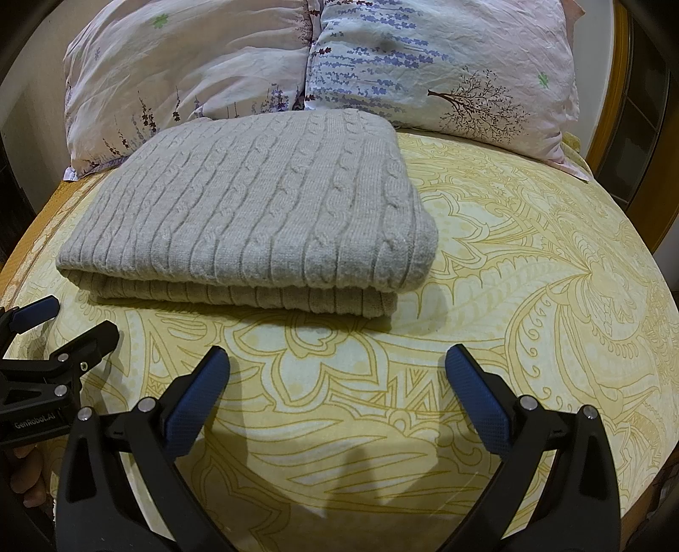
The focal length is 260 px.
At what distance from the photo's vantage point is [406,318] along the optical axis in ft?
0.407

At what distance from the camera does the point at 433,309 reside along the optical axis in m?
0.127

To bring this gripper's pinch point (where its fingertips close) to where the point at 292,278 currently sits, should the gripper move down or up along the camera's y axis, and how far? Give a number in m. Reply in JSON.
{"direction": "up", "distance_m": 0.036}

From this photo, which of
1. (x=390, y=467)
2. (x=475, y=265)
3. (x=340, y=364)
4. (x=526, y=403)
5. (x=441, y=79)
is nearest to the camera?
(x=526, y=403)

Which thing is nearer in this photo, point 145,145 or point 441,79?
point 145,145

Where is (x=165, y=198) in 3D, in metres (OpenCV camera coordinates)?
(-0.097, -0.044, 0.118)

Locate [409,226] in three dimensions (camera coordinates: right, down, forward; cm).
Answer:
(2.6, -1.8, 9.1)

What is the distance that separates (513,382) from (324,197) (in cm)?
12.8

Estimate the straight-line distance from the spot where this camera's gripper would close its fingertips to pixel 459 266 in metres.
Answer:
0.085

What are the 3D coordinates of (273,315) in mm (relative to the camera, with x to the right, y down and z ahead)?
(-33, 19, 126)

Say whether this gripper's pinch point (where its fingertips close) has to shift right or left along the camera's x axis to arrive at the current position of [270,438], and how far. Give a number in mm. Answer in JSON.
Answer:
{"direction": "left", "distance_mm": 29}

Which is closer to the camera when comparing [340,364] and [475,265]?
[340,364]

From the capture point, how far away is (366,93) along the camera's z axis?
0.245 meters

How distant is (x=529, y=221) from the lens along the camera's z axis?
0.179m

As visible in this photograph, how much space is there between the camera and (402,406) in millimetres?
97

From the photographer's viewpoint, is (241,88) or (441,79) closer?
(441,79)

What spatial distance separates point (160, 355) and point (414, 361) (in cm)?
12.8

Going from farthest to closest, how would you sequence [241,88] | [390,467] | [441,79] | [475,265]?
[241,88] > [441,79] > [475,265] > [390,467]

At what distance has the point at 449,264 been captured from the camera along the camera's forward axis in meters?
0.147

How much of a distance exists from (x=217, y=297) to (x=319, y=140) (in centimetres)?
11.4

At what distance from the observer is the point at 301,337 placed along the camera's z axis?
0.118 meters

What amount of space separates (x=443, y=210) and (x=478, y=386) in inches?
5.52

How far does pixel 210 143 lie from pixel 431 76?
0.248 m

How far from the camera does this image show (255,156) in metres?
0.138

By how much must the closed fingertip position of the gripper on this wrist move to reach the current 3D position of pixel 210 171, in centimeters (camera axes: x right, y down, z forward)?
(-7.6, -9.8, 0.2)

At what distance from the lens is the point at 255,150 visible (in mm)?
141

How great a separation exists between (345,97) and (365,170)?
8.10 inches
